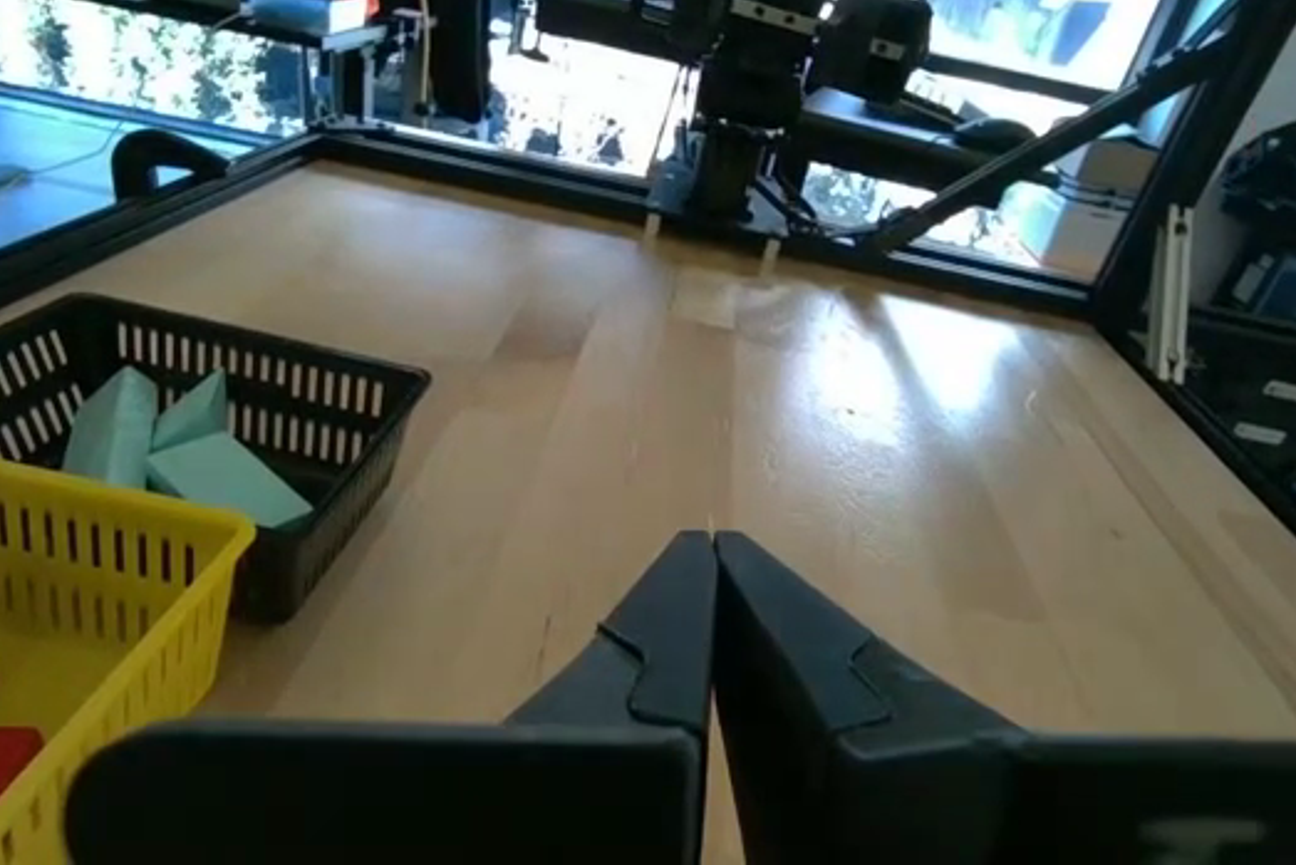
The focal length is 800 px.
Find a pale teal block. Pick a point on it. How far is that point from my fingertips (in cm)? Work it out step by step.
Where the fingertips would meet: at (704, 567), depth: about 11.0 cm
Pale teal block: at (112, 427), depth: about 29.7 cm
Ahead = object depth - fingertip depth = 29.7 - 11.0 = 18.7 cm
Right of the fingertips: about -20.3 cm
Down from the fingertips: about -1.9 cm
Distance = sqrt(ahead^2 + right^2 + down^2) = sqrt(18.7^2 + (-20.3)^2 + (-1.9)^2) = 27.7 cm
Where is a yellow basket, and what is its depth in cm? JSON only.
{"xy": [95, 563], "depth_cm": 24.6}
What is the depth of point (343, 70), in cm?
220.7
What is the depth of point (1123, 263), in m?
0.711
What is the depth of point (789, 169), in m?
0.715
